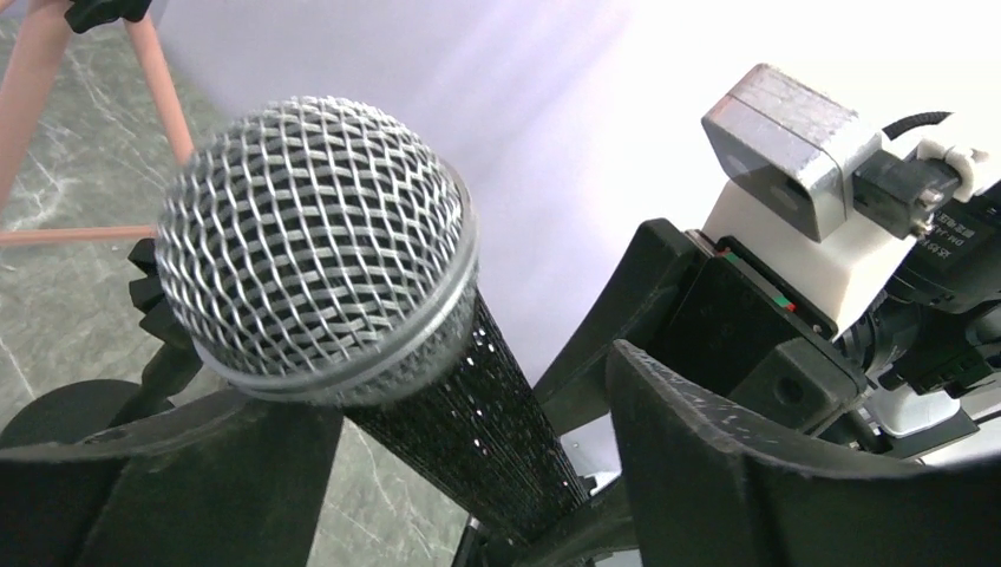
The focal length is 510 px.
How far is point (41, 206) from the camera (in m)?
0.427
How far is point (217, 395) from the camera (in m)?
0.098
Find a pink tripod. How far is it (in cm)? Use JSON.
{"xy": [43, 36], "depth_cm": 26.0}
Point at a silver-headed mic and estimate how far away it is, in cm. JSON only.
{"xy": [318, 225], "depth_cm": 6.9}
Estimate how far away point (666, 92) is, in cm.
58.4
